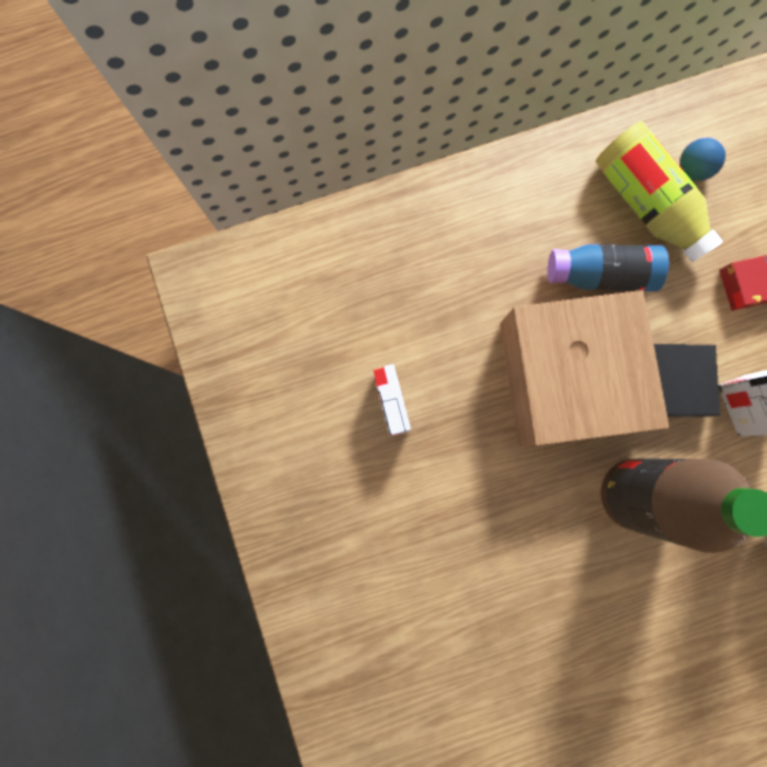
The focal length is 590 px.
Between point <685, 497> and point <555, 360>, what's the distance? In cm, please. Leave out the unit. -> 14.9
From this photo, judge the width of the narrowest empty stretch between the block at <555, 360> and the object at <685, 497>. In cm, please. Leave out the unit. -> 2.4
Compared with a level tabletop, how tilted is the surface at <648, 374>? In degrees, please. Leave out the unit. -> 0
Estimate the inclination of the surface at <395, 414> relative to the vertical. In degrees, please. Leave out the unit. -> 90
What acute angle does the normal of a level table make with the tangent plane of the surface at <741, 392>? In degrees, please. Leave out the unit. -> 0
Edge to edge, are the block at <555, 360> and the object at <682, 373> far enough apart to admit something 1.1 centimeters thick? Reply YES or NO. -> NO
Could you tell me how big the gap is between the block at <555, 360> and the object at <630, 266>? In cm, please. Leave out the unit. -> 1.2
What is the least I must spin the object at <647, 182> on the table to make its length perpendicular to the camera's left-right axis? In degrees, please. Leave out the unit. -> 35
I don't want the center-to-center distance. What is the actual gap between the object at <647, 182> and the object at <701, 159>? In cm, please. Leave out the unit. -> 1.3
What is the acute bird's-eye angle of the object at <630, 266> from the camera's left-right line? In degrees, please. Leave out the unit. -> 1
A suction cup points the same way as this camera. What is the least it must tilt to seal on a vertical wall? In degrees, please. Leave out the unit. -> 83
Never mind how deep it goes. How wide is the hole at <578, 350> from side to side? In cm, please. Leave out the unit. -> 1.7
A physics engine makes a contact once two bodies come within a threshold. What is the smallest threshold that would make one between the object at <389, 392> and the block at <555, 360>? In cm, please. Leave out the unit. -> 10.1
